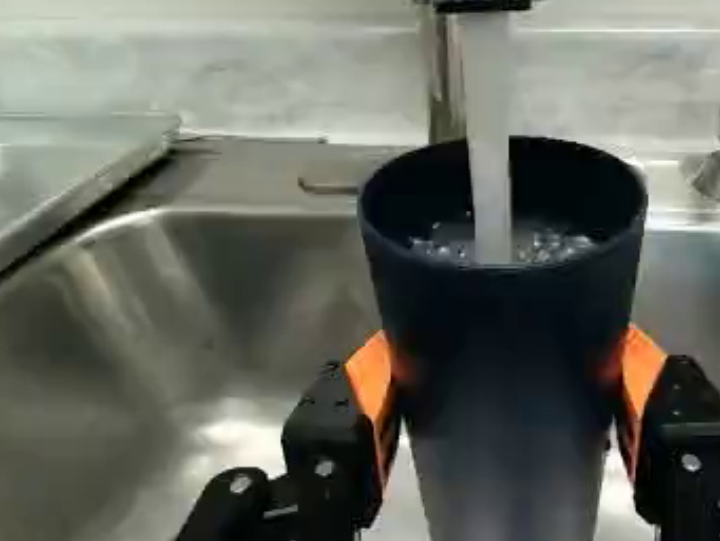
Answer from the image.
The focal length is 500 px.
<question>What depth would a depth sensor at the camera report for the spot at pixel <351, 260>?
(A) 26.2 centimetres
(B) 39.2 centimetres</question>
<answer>(B) 39.2 centimetres</answer>
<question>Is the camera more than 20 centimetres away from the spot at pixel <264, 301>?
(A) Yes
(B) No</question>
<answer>(A) Yes</answer>
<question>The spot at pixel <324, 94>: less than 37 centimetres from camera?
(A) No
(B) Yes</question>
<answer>(A) No</answer>
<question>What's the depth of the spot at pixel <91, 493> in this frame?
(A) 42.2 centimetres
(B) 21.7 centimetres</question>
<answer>(A) 42.2 centimetres</answer>
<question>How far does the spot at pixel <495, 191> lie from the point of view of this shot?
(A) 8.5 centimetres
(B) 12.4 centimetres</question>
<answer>(B) 12.4 centimetres</answer>
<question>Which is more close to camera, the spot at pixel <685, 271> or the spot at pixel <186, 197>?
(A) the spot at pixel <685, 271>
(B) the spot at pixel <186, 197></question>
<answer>(A) the spot at pixel <685, 271></answer>
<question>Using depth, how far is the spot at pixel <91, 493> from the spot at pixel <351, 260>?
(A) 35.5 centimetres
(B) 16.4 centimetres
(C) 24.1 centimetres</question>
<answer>(C) 24.1 centimetres</answer>
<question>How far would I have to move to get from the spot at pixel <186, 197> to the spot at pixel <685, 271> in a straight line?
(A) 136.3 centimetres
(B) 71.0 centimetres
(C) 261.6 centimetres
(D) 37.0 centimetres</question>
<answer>(D) 37.0 centimetres</answer>
